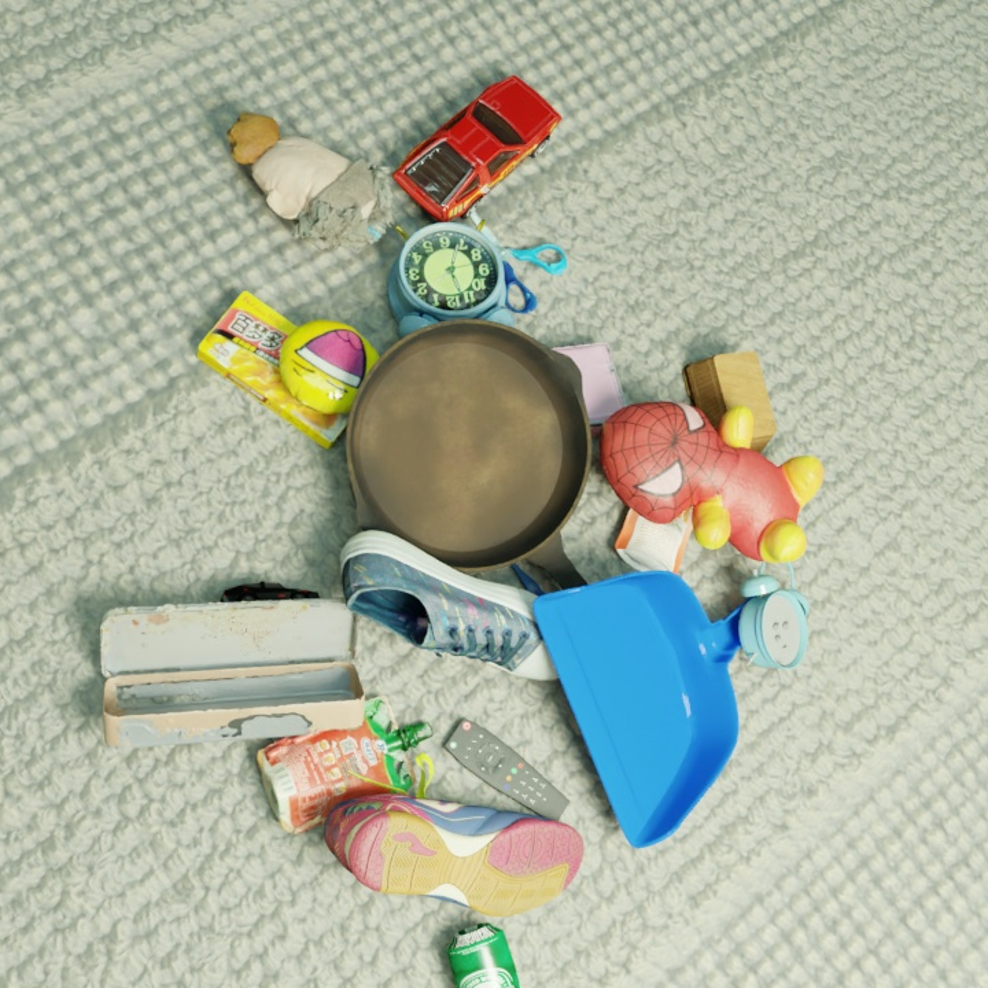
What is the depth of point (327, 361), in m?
1.133
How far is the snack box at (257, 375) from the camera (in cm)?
117.7
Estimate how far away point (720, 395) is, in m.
1.240
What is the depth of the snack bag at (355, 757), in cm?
109.9
